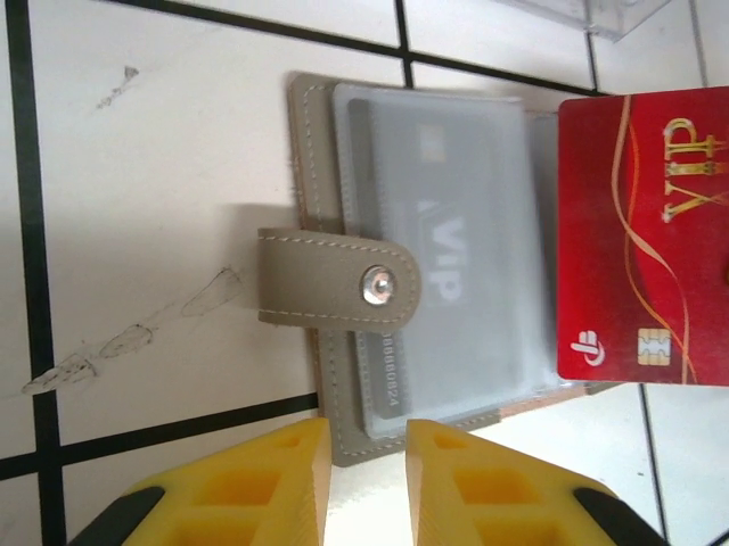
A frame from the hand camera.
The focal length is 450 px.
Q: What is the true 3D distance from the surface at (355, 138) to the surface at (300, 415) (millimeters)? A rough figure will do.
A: 74 mm
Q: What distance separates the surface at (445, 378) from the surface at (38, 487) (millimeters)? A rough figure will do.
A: 95 mm
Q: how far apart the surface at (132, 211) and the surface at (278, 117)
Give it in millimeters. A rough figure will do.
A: 44 mm
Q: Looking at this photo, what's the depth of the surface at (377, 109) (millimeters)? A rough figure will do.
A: 125 mm
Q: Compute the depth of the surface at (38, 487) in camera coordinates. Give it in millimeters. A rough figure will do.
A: 86 mm
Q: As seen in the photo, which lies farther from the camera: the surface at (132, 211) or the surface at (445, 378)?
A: The surface at (445, 378)
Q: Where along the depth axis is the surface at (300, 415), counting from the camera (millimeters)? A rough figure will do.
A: 112 mm
